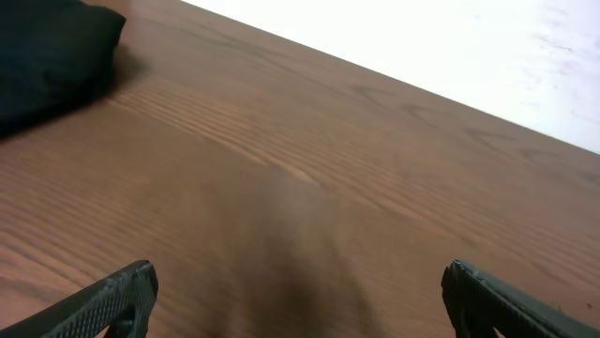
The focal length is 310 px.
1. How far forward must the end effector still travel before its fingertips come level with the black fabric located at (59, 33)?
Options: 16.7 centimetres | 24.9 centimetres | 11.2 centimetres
24.9 centimetres
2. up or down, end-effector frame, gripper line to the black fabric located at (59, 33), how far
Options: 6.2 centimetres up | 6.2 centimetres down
6.2 centimetres up
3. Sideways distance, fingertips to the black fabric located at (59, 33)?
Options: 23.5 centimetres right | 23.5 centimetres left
23.5 centimetres left
